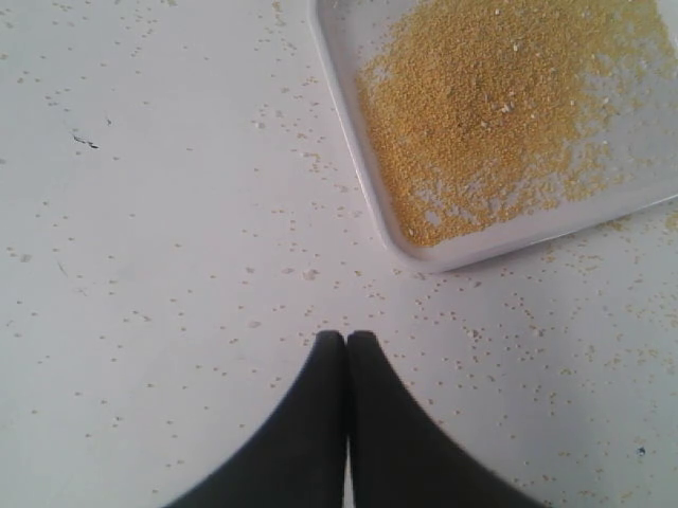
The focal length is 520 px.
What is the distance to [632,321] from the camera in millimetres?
323

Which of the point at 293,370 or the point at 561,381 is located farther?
the point at 561,381

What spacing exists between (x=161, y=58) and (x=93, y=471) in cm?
22.3

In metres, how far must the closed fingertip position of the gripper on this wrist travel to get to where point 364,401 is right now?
0.034

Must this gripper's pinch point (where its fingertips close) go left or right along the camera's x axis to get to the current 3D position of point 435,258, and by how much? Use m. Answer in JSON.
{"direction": "right", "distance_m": 0.056}

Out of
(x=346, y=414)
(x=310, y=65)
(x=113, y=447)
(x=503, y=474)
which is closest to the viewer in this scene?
(x=346, y=414)

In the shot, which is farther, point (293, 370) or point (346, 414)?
point (293, 370)

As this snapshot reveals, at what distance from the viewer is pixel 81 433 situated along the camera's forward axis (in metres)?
0.260

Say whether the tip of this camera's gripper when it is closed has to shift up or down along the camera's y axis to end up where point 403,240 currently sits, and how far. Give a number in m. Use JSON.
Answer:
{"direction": "up", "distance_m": 0.026}

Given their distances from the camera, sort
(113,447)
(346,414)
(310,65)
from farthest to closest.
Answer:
(310,65), (113,447), (346,414)

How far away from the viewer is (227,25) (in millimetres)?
313

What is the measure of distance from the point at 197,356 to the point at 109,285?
2.33 inches

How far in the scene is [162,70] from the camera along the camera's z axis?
0.302 m

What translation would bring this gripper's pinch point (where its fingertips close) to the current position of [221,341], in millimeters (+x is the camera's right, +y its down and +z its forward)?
(-64, 27, 160)

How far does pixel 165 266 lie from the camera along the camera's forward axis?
0.282m

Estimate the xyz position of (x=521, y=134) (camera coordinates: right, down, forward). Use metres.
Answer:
(0.114, -0.060, 0.326)

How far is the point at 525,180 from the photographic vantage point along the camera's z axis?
1.059 feet

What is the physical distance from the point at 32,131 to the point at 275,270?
150mm

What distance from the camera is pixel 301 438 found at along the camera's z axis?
75 mm

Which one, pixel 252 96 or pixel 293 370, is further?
pixel 252 96

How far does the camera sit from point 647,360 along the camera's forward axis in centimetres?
31.9

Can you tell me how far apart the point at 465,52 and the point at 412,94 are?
1.79 inches

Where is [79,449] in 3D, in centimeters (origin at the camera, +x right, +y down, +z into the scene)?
(-12.7, 10.7, 25.9)

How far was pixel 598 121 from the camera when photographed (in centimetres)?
33.8

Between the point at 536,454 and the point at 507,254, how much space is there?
114mm

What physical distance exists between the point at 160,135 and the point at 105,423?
0.154m

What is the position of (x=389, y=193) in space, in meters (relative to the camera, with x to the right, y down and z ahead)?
(0.030, -0.022, 0.308)
